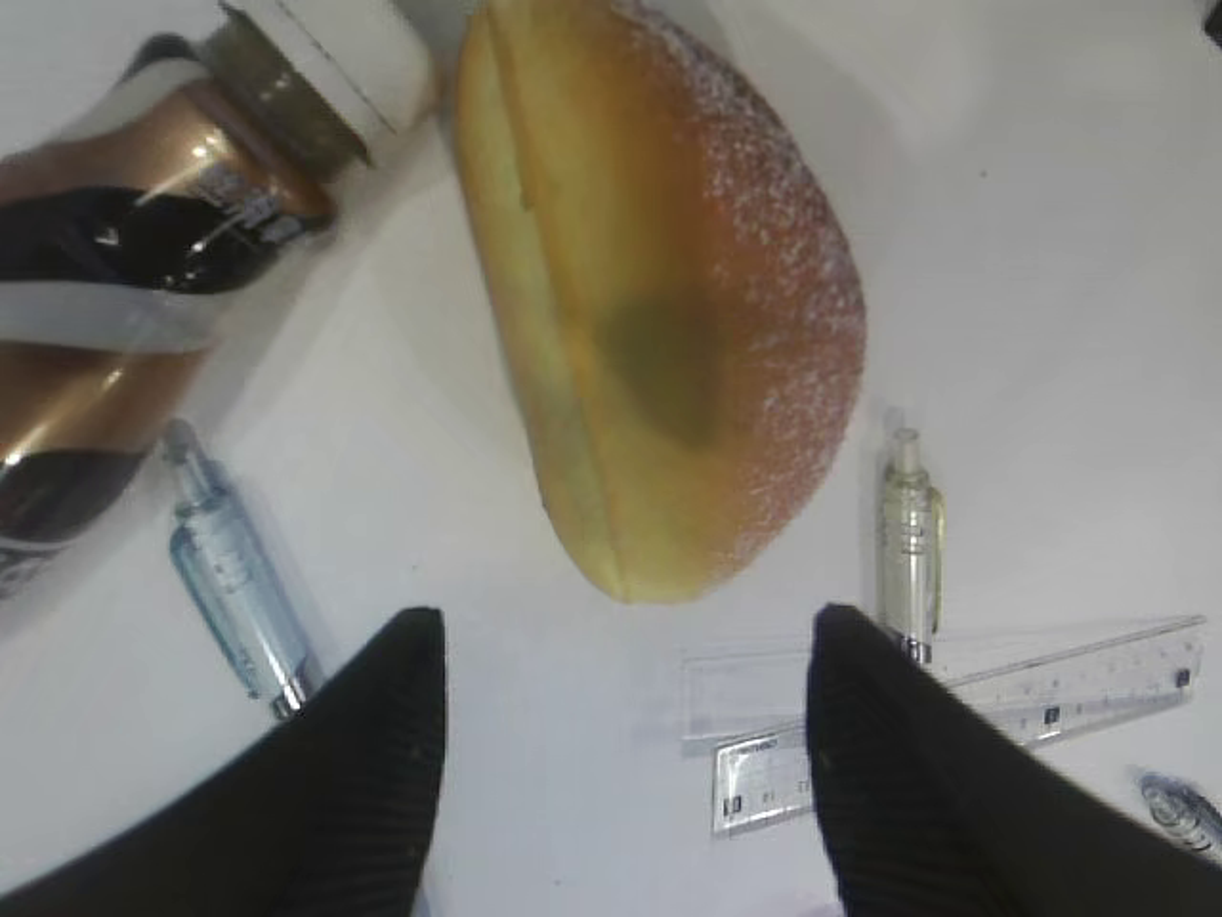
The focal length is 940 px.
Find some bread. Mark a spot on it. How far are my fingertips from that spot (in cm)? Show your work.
Where the fingertips would meet: pixel (629, 674), depth ≈ 12.0 cm
Bread: pixel (663, 249), depth ≈ 13.8 cm
Ahead = object depth - fingertip depth = 13.8 - 12.0 = 1.8 cm
Right of the fingertips ≈ 0.5 cm
Down from the fingertips ≈ -5.8 cm
Distance = √(ahead² + right² + down²) = √(1.8² + 0.5² + (-5.8)²) = 6.1 cm
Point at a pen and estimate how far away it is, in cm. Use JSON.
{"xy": [222, 564], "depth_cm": 19.0}
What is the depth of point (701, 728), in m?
0.244
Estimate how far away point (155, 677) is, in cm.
20.3
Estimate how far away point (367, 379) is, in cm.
19.3
